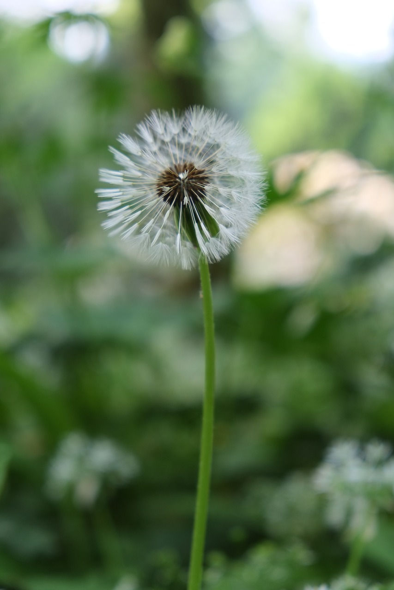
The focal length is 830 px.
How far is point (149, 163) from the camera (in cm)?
22.9
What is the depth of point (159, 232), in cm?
22.8
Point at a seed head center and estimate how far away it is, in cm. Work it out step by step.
Location: (182, 185)
Endpoints: (156, 190), (208, 179)
Apparent size = √((208 − 156)² + (190 − 179)²) = 53 px
Real size ≈ 1.4 cm
Distance = focal length × real size / apparent size = 830 × 1.4 / 53 = 21.9 cm
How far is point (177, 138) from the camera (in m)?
0.241
